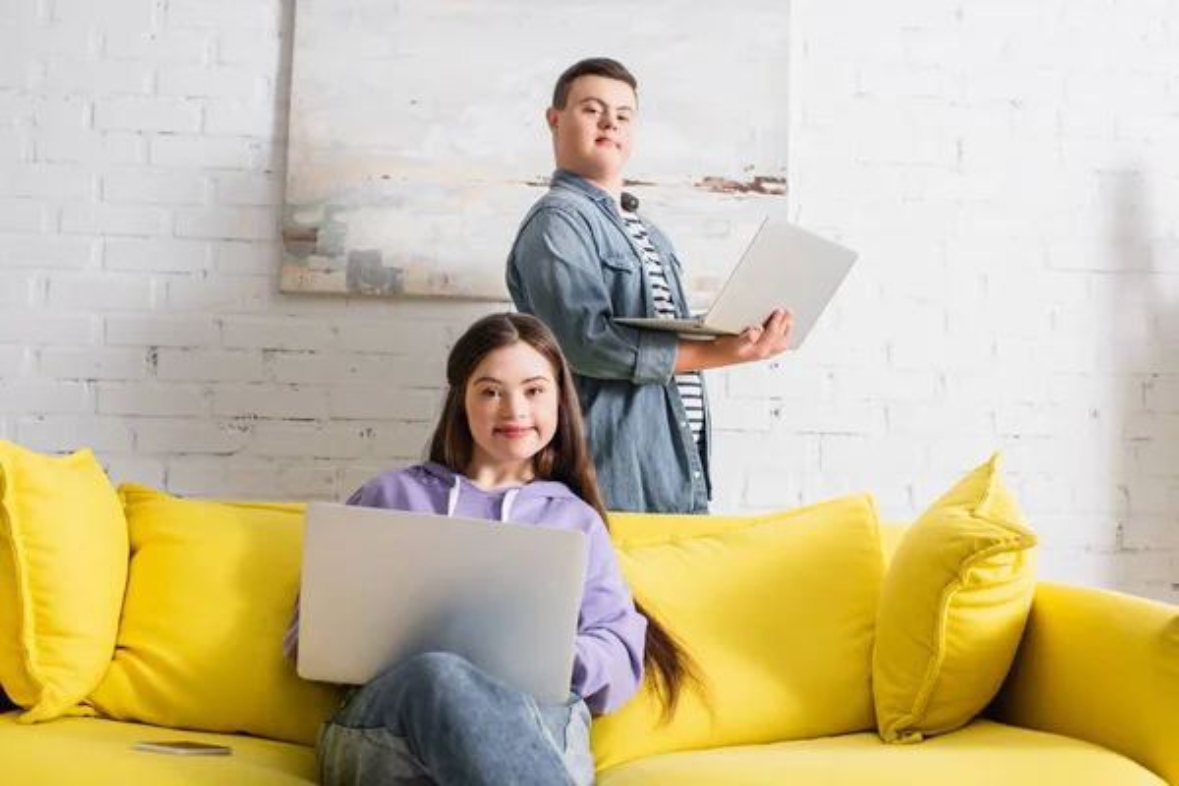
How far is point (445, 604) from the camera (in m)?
1.531
